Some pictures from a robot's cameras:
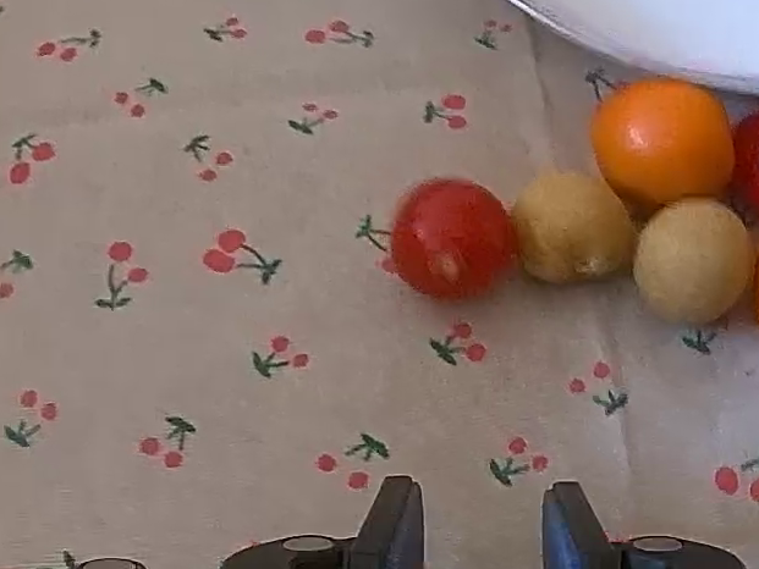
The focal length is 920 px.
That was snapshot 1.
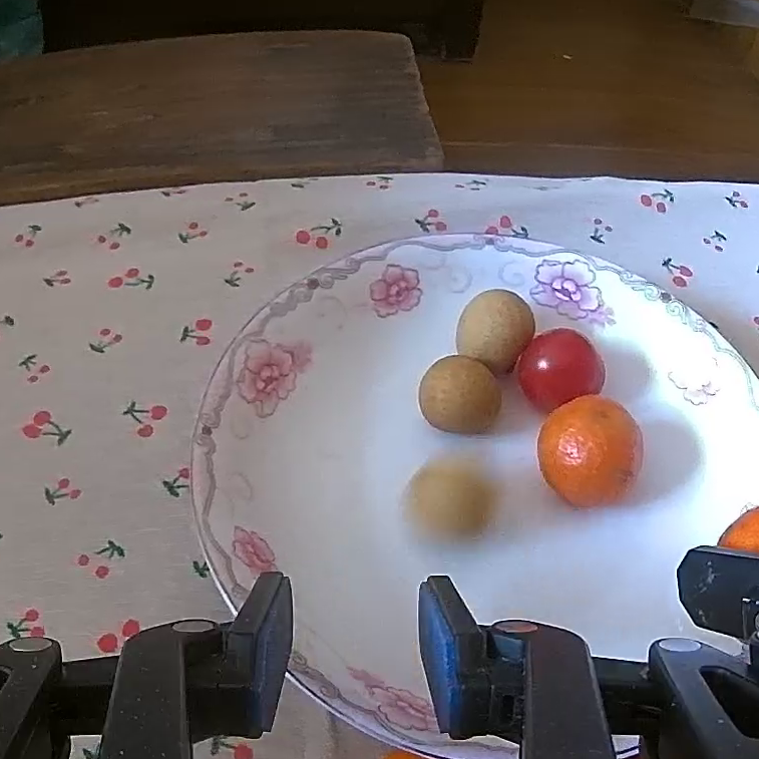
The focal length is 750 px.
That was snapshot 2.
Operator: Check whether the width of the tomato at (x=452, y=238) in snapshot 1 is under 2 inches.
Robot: yes
